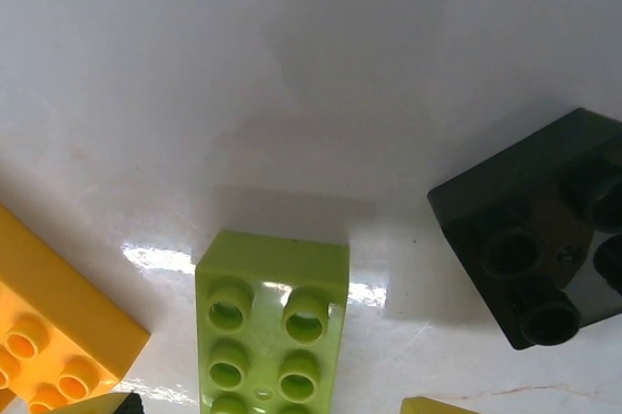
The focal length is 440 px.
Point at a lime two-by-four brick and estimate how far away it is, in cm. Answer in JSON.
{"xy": [267, 373], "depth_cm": 10.0}
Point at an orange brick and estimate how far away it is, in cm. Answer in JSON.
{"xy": [21, 313], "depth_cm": 10.5}
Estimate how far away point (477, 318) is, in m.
0.104
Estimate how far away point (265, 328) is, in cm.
9.5
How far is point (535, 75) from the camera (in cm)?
7.9
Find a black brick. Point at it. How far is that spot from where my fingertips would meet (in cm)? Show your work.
Where the fingertips would meet: pixel (270, 413), depth ≈ 9.4 cm
Black brick: pixel (533, 229), depth ≈ 7.5 cm
Forward = object depth - fingertip depth = 7.5 - 9.4 = -1.9 cm
Right of the fingertips ≈ 4.5 cm
Down from the fingertips ≈ -3.8 cm
Straight-line distance = sqrt(forward^2 + right^2 + down^2) = sqrt((-1.9)^2 + 4.5^2 + (-3.8)^2) = 6.2 cm
